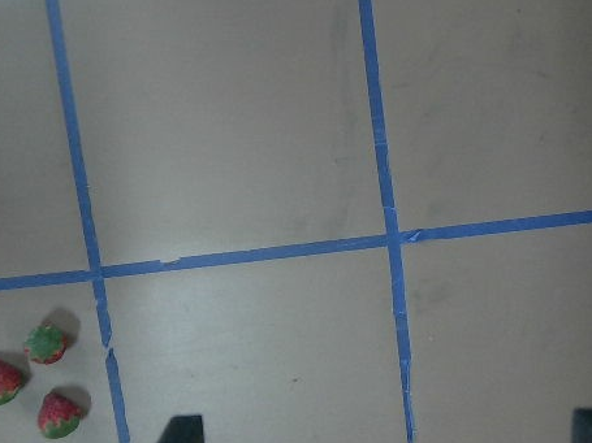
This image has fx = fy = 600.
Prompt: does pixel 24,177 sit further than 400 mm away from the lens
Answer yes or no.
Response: yes

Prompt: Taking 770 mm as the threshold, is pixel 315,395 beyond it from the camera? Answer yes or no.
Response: no

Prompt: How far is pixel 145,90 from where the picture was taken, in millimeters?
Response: about 485 mm

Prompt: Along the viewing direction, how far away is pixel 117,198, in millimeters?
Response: about 500 mm

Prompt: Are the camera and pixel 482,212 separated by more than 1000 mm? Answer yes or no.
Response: no

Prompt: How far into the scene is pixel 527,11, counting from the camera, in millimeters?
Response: about 446 mm

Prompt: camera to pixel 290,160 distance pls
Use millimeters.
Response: about 482 mm

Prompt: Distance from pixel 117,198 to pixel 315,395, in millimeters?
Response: about 230 mm

